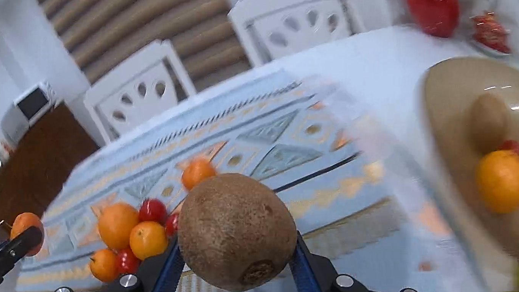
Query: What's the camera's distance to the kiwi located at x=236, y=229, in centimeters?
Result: 8.9 cm
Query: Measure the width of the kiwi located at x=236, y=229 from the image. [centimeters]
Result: 5.5 cm
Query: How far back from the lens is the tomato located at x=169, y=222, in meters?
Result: 0.235 m
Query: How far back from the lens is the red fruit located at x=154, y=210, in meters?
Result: 0.258 m
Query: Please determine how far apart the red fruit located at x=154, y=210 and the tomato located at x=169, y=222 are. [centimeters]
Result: 3.4 cm
